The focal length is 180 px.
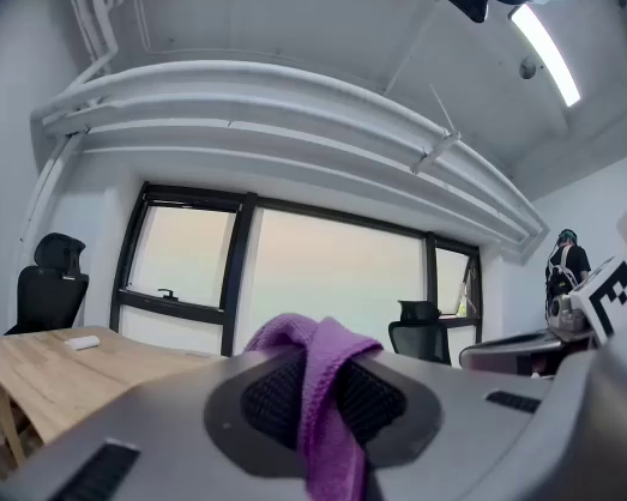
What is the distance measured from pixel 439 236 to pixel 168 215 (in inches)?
100.87

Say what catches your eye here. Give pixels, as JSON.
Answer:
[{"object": "cloth", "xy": [327, 411]}]

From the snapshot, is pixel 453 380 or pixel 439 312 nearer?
pixel 453 380

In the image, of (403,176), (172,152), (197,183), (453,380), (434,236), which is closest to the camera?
(453,380)

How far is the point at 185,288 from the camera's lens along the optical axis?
108.5cm

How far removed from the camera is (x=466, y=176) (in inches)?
44.41

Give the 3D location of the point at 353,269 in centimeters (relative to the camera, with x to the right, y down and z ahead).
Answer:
(32.8, 15.4, 146.5)

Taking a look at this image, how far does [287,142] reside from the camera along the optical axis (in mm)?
1067

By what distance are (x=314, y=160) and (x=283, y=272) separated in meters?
0.84

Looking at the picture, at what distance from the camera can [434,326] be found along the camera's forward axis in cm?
105.4

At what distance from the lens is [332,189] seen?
46.62 inches

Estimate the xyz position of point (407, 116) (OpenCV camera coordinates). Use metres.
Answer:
(0.497, -0.724, 0.779)

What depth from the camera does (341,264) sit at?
4.747 feet

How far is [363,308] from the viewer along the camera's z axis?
55.30 inches

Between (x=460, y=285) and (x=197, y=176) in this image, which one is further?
(x=460, y=285)

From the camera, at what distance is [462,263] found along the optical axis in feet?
6.45

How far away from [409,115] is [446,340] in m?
1.44

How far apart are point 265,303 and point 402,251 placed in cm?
133.1
